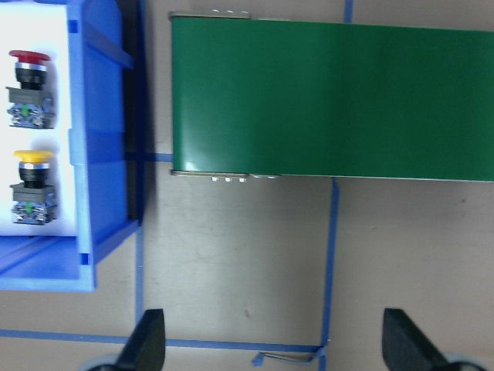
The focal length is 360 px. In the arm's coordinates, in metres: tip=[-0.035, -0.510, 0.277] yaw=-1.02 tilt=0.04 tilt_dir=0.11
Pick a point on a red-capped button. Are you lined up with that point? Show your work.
Red-capped button: at (26, 57)
Going straight down, the gripper lands at: (257, 214)
Error right in the image ≈ -0.232 m
Error up in the image ≈ 0.175 m
Image right, in the arm's axes = (cos(yaw), sin(yaw)) = (cos(-1.02), sin(-1.02)) = (0.523, -0.852)
Image up, in the arm's axes = (-sin(yaw), cos(yaw)) = (0.852, 0.523)
Move = error right · image right + error up · image up = -0.232 · (0.523, -0.852) + 0.175 · (0.852, 0.523) = (0.028, 0.289) m
Goal = tip + move = (-0.035, -0.510) + (0.028, 0.289) = (-0.007, -0.221) m
Distance to move = √(0.028² + 0.289²) = 0.290 m
Lined up (within 0.02 m)? 0.290 ≥ 0.02, so no
